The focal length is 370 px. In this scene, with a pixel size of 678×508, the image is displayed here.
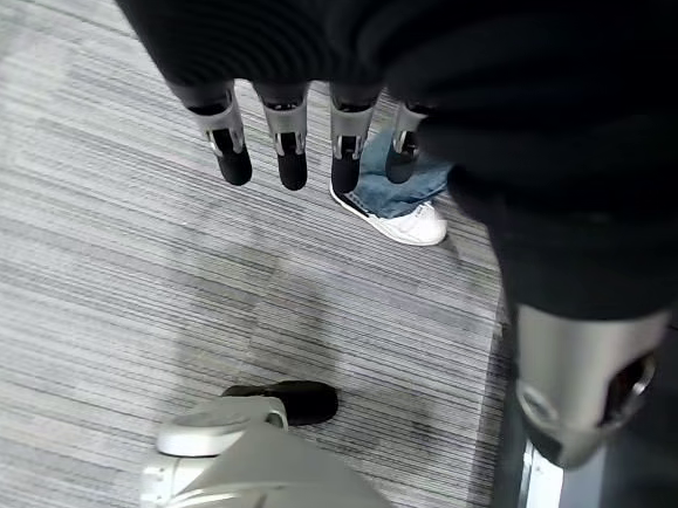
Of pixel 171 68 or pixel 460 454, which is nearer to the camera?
pixel 171 68

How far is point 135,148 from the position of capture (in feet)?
2.087

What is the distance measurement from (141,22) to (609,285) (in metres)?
0.094

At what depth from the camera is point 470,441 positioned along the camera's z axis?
2.030 ft

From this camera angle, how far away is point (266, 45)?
0.230 feet

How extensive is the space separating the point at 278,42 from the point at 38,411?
0.671m

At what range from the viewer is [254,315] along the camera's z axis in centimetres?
60.4

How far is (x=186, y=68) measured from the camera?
3.15 inches

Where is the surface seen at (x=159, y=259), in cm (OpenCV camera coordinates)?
(-29.2, 0.9, 59.9)

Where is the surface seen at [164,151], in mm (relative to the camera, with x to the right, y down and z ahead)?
(-301, -176, 643)

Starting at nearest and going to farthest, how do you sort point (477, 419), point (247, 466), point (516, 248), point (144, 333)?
1. point (516, 248)
2. point (247, 466)
3. point (144, 333)
4. point (477, 419)

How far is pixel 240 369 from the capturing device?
581 millimetres

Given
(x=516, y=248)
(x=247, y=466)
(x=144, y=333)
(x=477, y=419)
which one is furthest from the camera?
(x=477, y=419)

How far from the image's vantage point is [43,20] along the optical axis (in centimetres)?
66.4

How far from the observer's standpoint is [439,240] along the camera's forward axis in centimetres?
68.4

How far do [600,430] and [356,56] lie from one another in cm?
11.1

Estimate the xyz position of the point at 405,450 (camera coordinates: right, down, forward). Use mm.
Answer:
(111, 327, 597)

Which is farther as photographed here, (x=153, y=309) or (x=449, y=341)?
(x=449, y=341)

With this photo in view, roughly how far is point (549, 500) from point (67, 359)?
0.703 m

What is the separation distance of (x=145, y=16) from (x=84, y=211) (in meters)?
0.652

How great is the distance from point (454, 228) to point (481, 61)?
2.253 feet

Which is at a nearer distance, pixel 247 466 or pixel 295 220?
pixel 247 466

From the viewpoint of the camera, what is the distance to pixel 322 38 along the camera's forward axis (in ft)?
0.215
